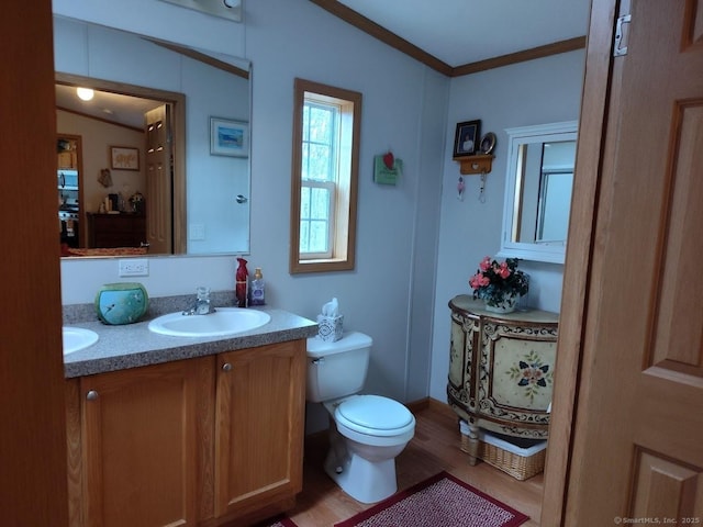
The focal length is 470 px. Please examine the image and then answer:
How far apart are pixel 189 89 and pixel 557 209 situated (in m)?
2.00

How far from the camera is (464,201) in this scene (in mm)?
3066

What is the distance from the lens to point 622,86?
106 centimetres

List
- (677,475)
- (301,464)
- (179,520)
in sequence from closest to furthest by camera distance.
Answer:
(677,475) → (179,520) → (301,464)

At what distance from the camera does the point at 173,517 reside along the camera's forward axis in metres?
1.78

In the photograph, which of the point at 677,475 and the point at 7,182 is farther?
the point at 677,475

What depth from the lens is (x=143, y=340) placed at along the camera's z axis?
169cm

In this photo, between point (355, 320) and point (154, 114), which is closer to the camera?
point (154, 114)

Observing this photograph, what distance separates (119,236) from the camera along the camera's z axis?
6.64ft

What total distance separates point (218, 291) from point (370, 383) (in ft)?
4.02

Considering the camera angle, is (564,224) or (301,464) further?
(564,224)

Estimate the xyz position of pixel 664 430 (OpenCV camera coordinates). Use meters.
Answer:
(0.68, 0.37, 1.02)

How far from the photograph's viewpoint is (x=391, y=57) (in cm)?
279

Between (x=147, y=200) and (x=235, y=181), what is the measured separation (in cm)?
41

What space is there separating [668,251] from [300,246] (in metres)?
1.93

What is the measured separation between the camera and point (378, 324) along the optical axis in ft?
9.76

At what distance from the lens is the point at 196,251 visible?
2209mm

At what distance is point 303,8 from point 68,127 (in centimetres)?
129

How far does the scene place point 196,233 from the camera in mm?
2215

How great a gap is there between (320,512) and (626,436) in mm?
1567

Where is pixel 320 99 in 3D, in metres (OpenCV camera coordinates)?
(-0.18, -0.92, 2.60)

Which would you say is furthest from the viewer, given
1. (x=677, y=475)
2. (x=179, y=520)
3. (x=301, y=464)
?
(x=301, y=464)

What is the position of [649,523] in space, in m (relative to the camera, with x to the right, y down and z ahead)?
(0.68, 0.59, 1.06)
